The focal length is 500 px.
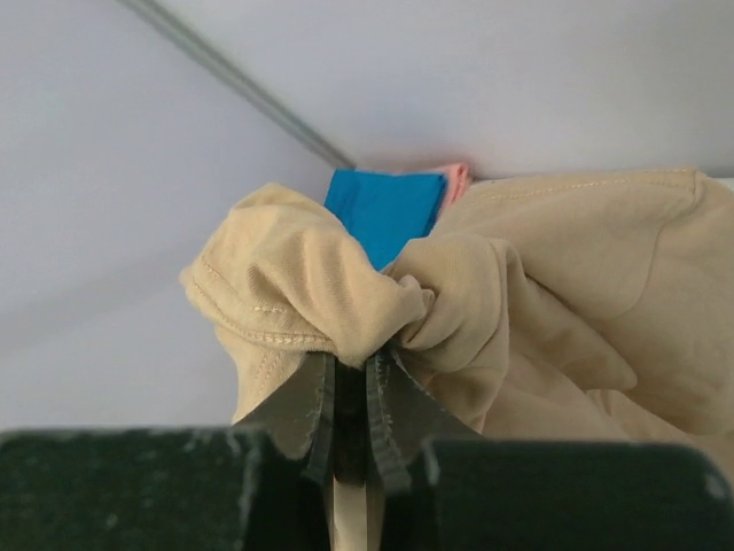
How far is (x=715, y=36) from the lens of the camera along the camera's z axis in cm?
42.3

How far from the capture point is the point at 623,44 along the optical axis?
46.5cm

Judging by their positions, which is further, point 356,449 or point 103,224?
point 103,224

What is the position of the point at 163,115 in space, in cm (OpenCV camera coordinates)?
(-31.9, -25.1, 76.6)

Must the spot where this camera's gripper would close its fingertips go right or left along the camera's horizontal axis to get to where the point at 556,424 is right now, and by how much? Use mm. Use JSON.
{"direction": "right", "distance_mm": 73}

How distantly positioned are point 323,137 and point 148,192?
33.7 centimetres

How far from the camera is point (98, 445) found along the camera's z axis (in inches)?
1.28

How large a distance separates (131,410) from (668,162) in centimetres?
83.7

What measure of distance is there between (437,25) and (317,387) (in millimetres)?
537

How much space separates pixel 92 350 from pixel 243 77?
500 millimetres

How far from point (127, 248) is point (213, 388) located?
282 millimetres

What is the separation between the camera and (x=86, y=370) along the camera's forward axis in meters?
0.731

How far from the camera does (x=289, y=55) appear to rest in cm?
71.2

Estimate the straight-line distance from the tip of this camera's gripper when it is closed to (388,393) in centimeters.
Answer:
5.7

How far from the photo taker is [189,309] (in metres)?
0.835

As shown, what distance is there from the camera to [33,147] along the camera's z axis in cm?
66.2

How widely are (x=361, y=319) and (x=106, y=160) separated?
2.440 feet

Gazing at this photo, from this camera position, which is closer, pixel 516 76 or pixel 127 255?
pixel 516 76

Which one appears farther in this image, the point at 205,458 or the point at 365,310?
the point at 365,310

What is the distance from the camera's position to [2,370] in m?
0.662

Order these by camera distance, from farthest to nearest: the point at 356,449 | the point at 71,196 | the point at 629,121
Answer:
the point at 71,196
the point at 629,121
the point at 356,449

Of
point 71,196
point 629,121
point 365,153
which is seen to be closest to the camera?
point 629,121

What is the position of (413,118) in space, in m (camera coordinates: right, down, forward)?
(0.068, -0.235, 0.740)

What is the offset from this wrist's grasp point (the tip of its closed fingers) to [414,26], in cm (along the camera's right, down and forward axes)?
(5.7, -29.5, 40.5)

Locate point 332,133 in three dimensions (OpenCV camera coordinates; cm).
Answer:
(-6.5, -26.3, 91.0)

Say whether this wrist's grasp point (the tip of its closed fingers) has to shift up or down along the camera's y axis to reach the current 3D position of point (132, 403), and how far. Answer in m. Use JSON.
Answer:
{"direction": "down", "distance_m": 0.186}

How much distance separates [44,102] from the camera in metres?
0.662
